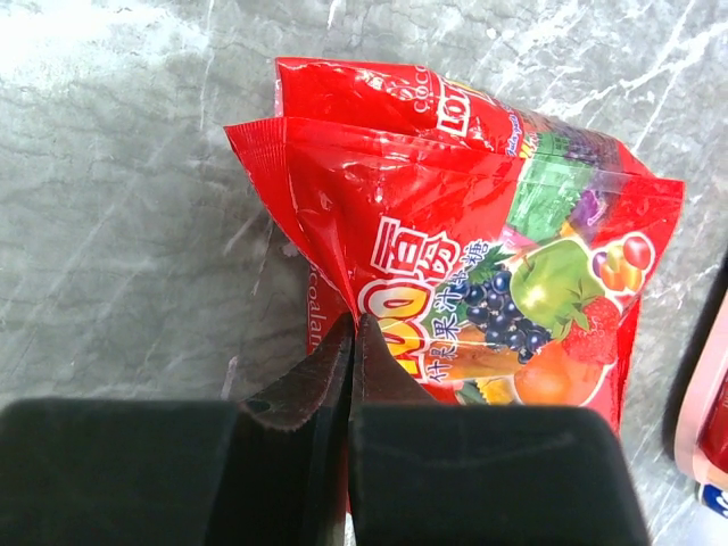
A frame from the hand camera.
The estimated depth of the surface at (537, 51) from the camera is 19.9 cm.
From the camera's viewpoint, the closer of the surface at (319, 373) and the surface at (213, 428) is the surface at (213, 428).
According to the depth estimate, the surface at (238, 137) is 11.3 cm from the camera.
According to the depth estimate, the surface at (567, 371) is 16.8 cm from the camera.
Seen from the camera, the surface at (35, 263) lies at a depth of 12.1 cm.
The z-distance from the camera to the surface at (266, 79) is 14.1 cm.
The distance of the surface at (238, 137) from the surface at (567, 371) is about 14.1 cm.
